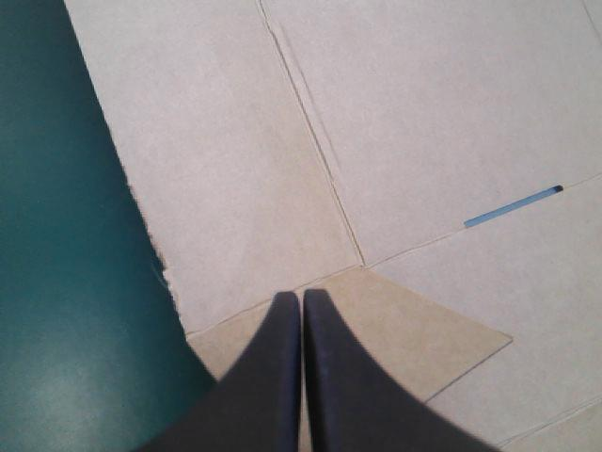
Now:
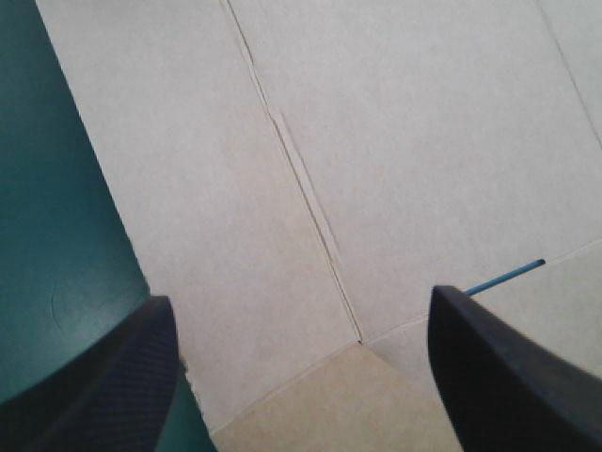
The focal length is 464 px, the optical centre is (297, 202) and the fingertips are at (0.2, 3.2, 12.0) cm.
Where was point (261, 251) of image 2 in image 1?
[255, 157]
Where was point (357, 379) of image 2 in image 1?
[359, 293]
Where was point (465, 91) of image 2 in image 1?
[475, 14]
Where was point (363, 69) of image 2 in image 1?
out of view
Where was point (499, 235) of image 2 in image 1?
[513, 159]
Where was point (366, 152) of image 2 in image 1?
[371, 69]
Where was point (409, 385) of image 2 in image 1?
[418, 298]
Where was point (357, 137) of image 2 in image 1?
[362, 54]
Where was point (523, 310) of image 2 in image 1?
[543, 238]
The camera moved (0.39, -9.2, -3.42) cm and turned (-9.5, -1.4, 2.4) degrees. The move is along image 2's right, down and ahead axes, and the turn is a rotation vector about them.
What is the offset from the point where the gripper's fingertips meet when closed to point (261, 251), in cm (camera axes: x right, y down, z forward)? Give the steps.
In image 1: (255, 157)
Lens distortion: small
Without the rotation = (255, 157) rotated by (9.5, 1.4, -2.4) degrees = (262, 79)
Parallax in y = 79 - 251 = -172 px
Pixels from centre = 79 - 202 = -123 px
Depth = (focal length * move down - pixels from centre * move ahead) / parallax = (464 * (-9.2) - (-123) * (-3.42)) / (-172) = (-4268.8 - 420.66) / (-172) = -4689.46 / (-172) = 27.3 cm
Right of the camera = (x - centre x) * depth / focal length = (261 - 297) * 27.3 / 464 = -2.1 cm
Down from the camera = (y - centre y) * depth / focal length = (251 - 202) * 27.3 / 464 = 2.9 cm
Offset = (right, down, depth) - fingertips = (-2.1, 2.9, 27.3) - (0.2, 3.2, 12.0) = (-2.3, -0.3, 15.3) cm
Would closing now pinch that exact spot? no
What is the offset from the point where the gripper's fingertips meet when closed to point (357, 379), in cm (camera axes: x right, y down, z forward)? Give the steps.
In image 1: (359, 293)
Lens distortion: small
Without the rotation = (359, 293) rotated by (9.5, 1.4, -2.4) degrees = (371, 212)
Parallax in y = 212 - 379 = -167 px
Pixels from centre = 212 - 202 = 10 px
Depth = (focal length * move down - pixels from centre * move ahead) / parallax = (464 * (-9.2) - 10 * (-3.42)) / (-167) = (-4268.8 - (-34.2)) / (-167) = -4234.6 / (-167) = 25.4 cm
Right of the camera = (x - centre x) * depth / focal length = (357 - 297) * 25.4 / 464 = 3.3 cm
Down from the camera = (y - centre y) * depth / focal length = (379 - 202) * 25.4 / 464 = 9.7 cm
Offset = (right, down, depth) - fingertips = (3.3, 9.7, 25.4) - (0.2, 3.2, 12.0) = (3.1, 6.5, 13.4) cm
Would closing now pinch that exact spot? no
